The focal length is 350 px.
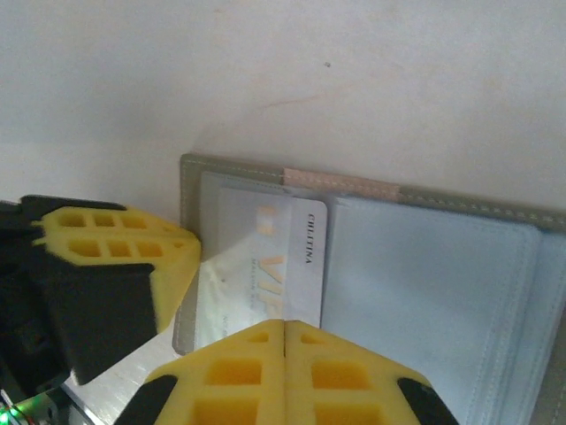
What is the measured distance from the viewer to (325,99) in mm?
125

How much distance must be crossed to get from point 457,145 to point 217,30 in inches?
4.11

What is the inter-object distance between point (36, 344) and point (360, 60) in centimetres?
14.7

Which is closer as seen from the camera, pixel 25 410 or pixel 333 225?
pixel 333 225

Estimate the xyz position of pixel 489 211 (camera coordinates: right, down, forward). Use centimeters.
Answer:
(6.3, 0.0, 10.5)

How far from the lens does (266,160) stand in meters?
0.142

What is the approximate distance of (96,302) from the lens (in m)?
0.117

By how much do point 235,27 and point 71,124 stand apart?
0.131 m

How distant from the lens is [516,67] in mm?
96

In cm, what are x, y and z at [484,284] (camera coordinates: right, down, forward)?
(6.3, 2.3, 10.8)

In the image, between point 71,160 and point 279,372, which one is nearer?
point 279,372

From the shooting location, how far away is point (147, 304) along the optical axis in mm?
131

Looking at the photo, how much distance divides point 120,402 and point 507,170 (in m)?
0.264

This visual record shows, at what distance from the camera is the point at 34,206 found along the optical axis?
131mm

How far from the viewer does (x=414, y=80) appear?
0.109 meters

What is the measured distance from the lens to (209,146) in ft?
0.513

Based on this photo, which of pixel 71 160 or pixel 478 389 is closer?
pixel 478 389
